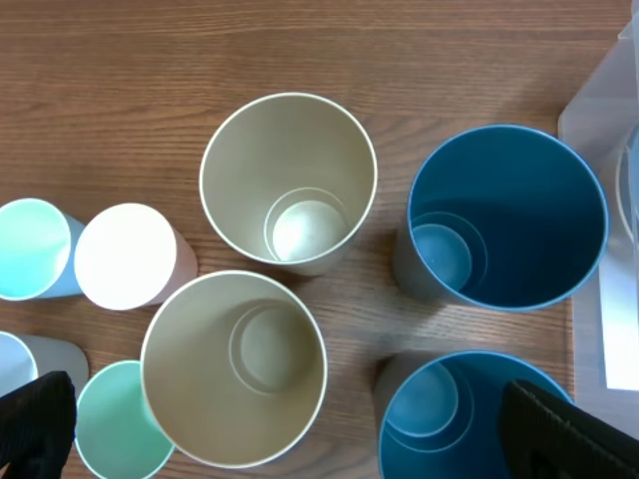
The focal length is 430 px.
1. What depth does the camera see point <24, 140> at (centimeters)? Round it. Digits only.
41
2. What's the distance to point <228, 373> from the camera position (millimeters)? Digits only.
318
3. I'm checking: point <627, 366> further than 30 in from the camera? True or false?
False.
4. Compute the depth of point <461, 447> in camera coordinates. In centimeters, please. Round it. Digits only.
30
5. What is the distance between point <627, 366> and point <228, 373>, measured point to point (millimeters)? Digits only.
305
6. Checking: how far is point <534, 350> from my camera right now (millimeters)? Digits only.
354
